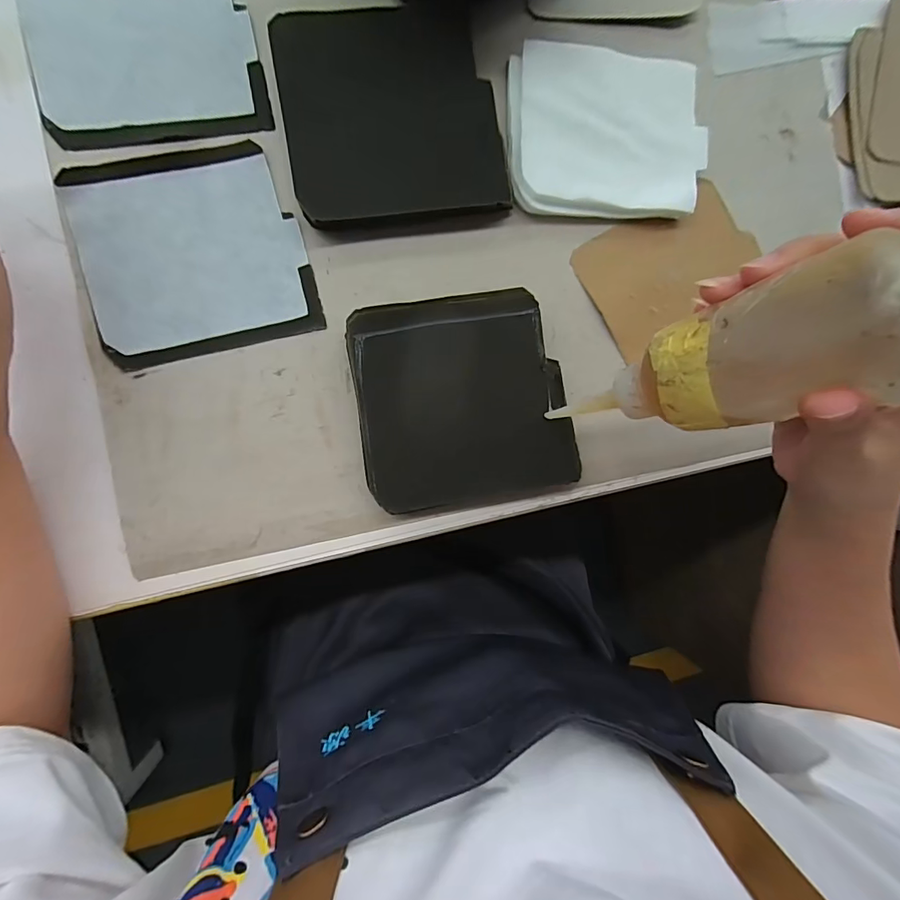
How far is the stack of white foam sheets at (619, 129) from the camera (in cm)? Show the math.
Endpoints: (506, 129), (707, 129)
Real span ≈ 14.1 cm
Span in the image = 707 - 506 = 201 px
Focal length ≈ 440 px
Depth = focal length × real span / span in the image = 440 × 14.1 / 201 = 30.9 cm
